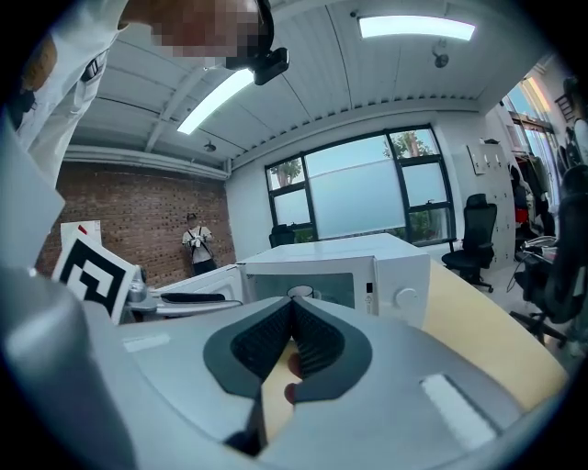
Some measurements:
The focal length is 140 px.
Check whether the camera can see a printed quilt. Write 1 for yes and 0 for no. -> 0
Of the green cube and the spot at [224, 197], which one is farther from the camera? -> This image doesn't seem to have a green cube in it.
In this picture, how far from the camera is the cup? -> 0.38 meters from the camera.
